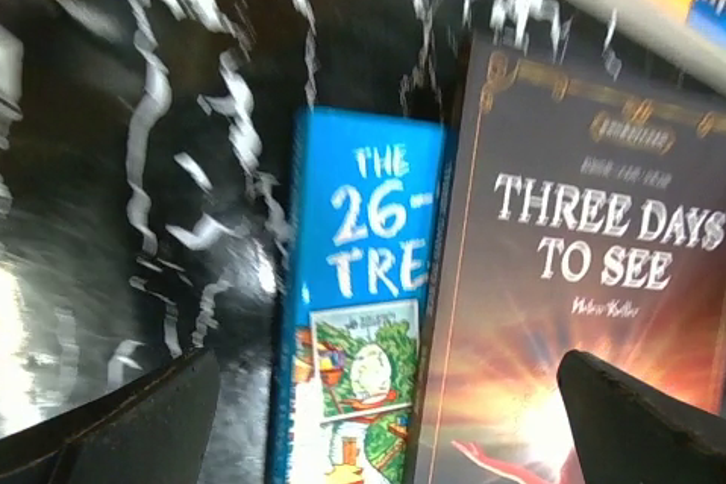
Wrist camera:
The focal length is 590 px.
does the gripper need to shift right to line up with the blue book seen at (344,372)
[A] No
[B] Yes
A
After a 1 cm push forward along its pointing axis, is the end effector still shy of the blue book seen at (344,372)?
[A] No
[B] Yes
B
